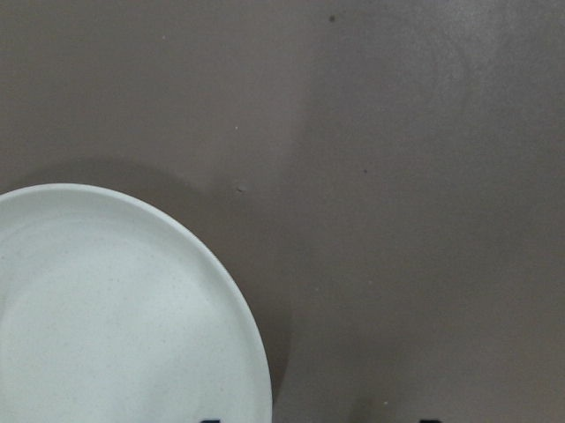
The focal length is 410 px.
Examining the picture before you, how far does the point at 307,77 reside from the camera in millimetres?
202

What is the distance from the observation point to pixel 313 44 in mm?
201

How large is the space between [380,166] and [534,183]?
71 millimetres

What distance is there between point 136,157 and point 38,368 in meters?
0.13

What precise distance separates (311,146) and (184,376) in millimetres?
137

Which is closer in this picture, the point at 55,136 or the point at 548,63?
the point at 548,63

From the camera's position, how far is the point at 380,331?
0.20m

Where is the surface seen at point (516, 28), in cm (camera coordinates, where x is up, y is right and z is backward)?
(8.4, 10.7, -18.8)

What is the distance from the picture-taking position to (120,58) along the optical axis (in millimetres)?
215

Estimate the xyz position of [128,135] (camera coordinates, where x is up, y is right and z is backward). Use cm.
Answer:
(4.0, -8.2, -21.7)

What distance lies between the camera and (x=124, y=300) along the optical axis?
8.56 inches

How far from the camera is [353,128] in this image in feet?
0.66

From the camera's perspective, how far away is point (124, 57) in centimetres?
21.5

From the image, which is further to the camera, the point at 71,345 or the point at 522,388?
the point at 71,345

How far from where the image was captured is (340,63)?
7.86 inches

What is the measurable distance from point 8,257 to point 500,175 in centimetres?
25.5

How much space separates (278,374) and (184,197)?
0.10m

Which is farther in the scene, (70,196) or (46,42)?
(46,42)

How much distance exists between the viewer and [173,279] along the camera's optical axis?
0.21m

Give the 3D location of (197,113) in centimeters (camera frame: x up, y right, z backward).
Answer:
(5.0, -4.5, -21.1)

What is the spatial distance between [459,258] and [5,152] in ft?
0.81
